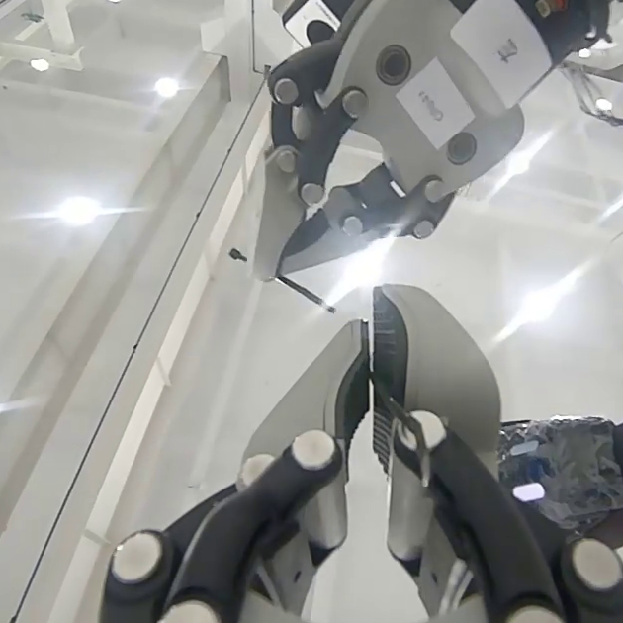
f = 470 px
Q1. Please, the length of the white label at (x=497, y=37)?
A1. 0.034 m

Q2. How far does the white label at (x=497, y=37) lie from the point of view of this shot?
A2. 0.153 m

